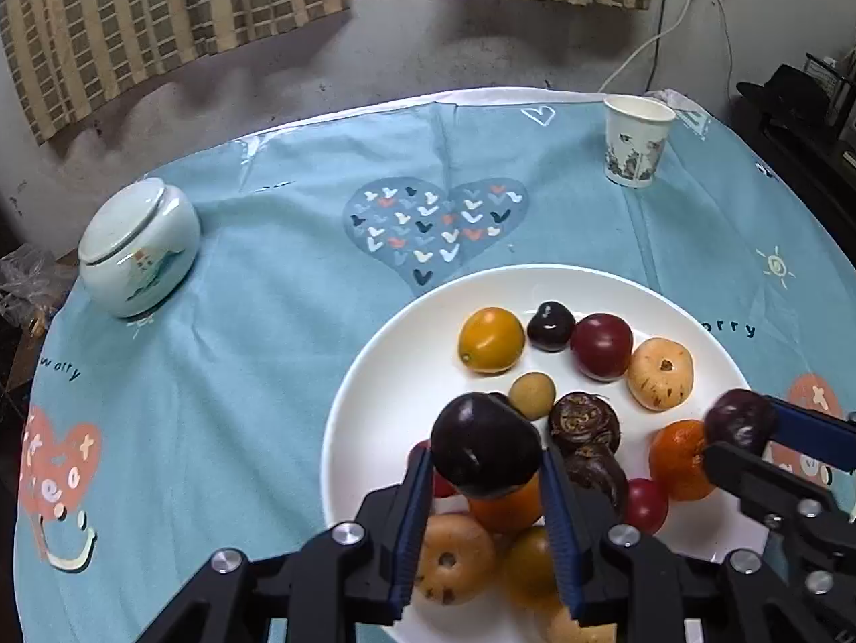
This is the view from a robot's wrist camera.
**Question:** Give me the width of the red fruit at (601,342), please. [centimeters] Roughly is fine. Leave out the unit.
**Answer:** 4

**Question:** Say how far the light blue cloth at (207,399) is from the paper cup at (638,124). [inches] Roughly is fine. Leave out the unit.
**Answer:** 17

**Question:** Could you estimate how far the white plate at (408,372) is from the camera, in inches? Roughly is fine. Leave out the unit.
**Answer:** 10

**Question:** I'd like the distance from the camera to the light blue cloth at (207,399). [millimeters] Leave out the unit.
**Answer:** 241

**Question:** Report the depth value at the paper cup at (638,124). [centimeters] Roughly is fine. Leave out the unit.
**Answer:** 32

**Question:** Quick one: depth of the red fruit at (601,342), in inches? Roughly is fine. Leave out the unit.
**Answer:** 9

